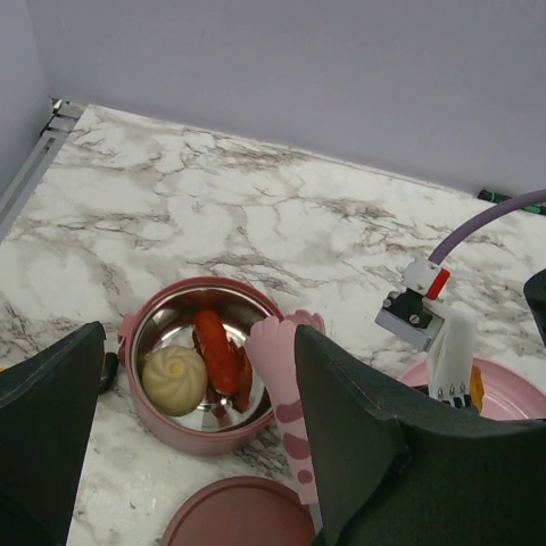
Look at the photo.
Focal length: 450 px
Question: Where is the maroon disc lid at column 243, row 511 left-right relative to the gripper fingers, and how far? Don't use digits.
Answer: Right one inch.

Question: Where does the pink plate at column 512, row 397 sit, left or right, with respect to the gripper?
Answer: Right.

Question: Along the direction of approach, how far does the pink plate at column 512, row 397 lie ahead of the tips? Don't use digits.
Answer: Four inches.

